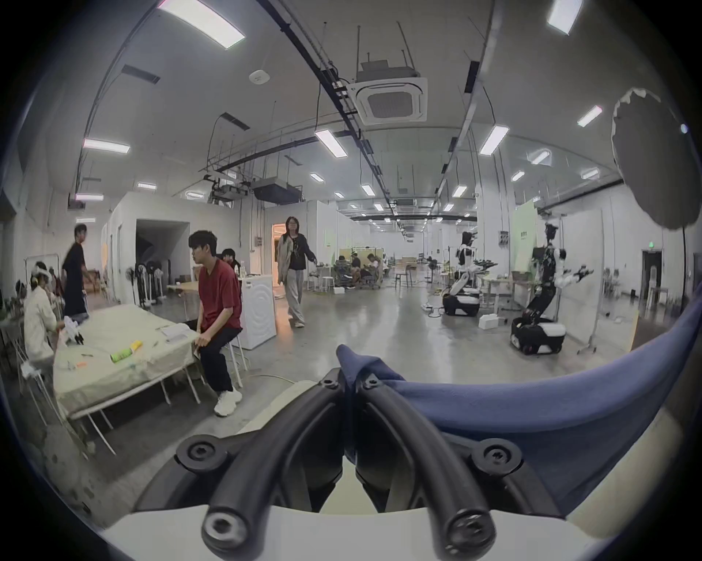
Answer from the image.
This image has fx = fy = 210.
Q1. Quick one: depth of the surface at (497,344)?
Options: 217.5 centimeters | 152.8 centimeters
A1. 217.5 centimeters

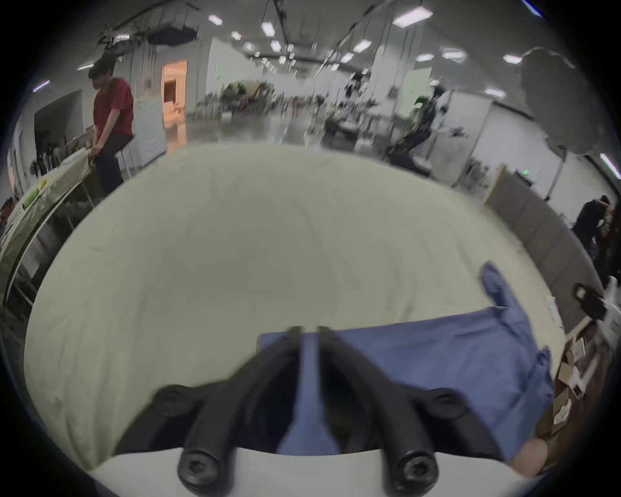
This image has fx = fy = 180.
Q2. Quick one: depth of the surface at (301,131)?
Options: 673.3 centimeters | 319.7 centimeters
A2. 319.7 centimeters

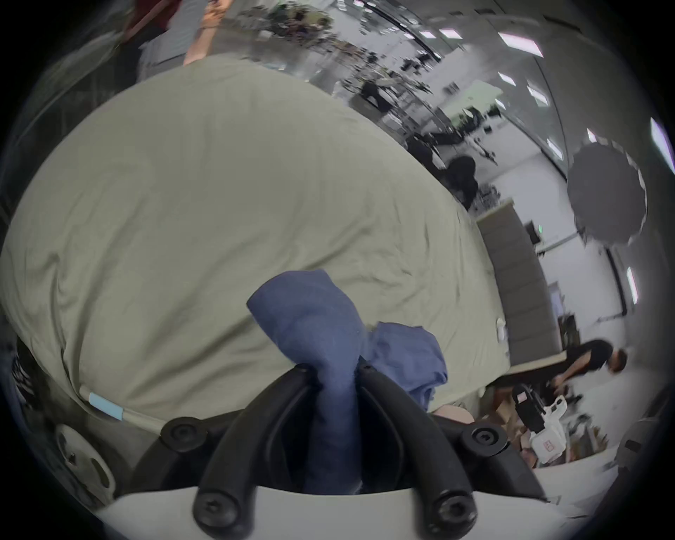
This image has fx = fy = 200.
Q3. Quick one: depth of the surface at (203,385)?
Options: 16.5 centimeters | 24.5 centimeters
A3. 16.5 centimeters

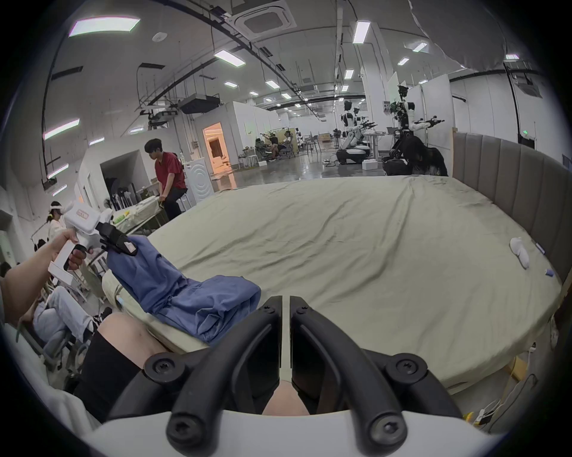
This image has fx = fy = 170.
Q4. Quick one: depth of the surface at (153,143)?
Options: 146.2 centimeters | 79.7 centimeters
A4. 146.2 centimeters

